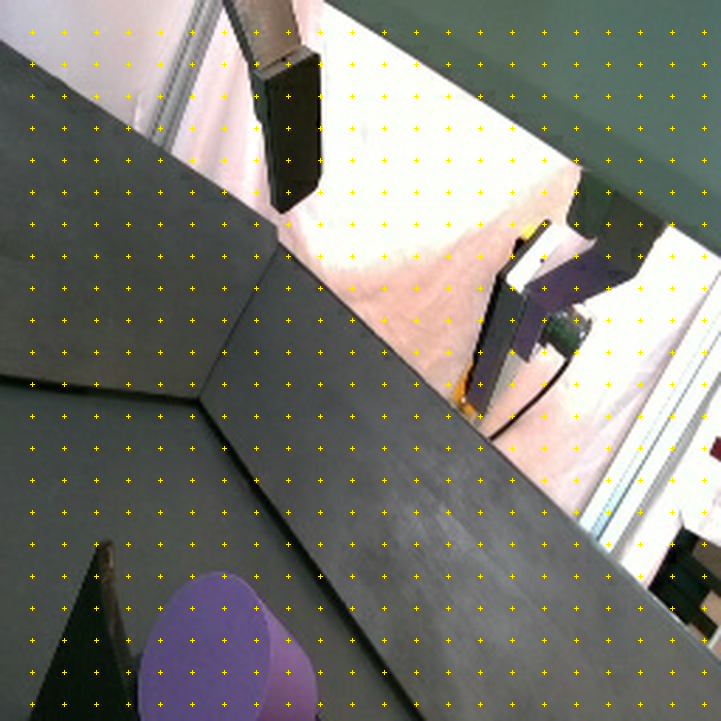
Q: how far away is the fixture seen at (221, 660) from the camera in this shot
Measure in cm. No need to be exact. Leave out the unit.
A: 16
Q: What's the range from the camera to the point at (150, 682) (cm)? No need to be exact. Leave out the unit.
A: 16
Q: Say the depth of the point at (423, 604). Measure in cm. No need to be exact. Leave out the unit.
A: 37
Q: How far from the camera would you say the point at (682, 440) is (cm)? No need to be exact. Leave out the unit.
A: 46
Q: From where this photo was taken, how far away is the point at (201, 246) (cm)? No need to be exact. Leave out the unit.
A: 50
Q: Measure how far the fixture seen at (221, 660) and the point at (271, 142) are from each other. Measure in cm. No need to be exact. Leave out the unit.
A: 14
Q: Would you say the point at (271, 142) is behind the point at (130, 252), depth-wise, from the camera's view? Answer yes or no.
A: No.
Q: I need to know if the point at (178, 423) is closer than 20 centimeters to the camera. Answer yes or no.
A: No.
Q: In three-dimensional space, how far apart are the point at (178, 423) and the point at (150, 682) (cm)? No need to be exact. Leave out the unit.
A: 30
